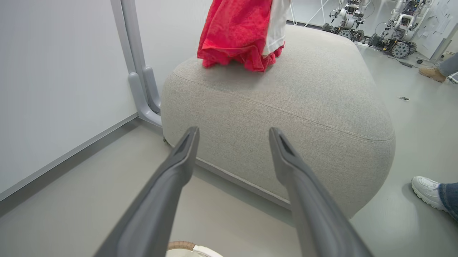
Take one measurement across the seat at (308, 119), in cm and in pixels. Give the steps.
Physical size ≈ 50.8 cm
Edge pixels: (186, 60), (393, 161)
Size in the image = √((393 − 186)² + (161 − 60)²) = 230 px
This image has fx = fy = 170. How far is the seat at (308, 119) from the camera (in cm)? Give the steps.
Depth = focal length × physical size ÷ size in the image = 170 × 50.8 ÷ 230 = 37.5 cm
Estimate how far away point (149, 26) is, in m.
0.609
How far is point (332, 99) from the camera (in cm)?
35.0
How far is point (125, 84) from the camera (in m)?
0.602
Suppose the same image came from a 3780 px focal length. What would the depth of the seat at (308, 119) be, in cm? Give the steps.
Depth = focal length × physical size ÷ size in the image = 3780 × 50.8 ÷ 230 = 834.9 cm
